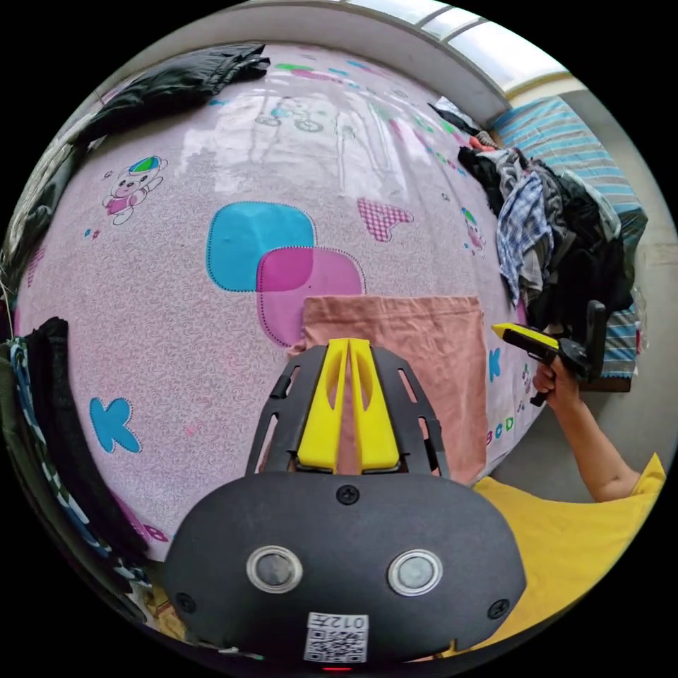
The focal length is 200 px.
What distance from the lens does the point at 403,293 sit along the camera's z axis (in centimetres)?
27.3

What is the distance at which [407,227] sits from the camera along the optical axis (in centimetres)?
28.6

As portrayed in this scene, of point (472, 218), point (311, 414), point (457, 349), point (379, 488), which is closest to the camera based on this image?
point (379, 488)

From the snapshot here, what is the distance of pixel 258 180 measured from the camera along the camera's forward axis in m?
0.200

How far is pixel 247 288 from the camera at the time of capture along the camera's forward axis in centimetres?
19.8

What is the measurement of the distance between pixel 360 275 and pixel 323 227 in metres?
0.082

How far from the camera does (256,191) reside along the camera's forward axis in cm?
19.9

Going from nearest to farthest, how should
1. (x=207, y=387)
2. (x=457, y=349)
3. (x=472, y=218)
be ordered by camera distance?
(x=207, y=387)
(x=457, y=349)
(x=472, y=218)

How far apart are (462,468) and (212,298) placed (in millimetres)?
524

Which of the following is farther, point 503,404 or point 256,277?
point 503,404

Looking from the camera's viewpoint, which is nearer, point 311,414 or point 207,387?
point 311,414

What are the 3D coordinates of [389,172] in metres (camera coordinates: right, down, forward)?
(0.093, -0.329, 0.289)

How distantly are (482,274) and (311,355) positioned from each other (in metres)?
0.473

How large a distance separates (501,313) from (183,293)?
25.12 inches

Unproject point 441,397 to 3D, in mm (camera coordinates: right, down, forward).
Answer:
(159, 84, 285)

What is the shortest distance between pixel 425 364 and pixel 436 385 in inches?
1.76

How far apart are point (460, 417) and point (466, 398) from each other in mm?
39

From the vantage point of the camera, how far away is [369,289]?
25.3 centimetres

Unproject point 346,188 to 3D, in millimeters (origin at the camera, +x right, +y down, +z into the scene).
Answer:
(8, -240, 250)

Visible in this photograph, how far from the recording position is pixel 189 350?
0.568 ft

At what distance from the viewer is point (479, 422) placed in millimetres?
341

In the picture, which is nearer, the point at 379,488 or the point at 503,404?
the point at 379,488

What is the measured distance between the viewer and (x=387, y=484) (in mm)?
48
